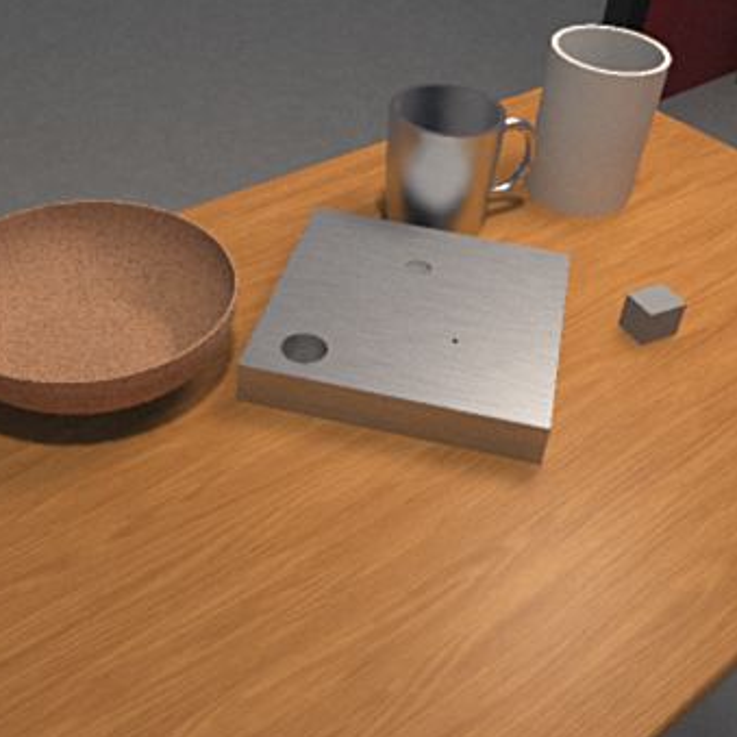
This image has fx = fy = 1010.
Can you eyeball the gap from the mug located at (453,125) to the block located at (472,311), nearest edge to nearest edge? 14 mm.
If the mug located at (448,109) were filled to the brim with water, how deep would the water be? 105 mm.
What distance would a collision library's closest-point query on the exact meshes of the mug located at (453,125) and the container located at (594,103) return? 24 mm.
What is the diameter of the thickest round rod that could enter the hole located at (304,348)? 32 mm.
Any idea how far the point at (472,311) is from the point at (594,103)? 231 mm.
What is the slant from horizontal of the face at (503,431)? 89°.
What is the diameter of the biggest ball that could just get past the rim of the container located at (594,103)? 90 mm.
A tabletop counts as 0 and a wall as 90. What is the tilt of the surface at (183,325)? 28°.
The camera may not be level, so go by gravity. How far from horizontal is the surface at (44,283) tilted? 33°.
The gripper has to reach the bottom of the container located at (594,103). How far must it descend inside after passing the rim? 125 mm.
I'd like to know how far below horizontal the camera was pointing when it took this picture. 41°.
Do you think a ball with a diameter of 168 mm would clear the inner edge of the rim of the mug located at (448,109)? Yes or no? No.
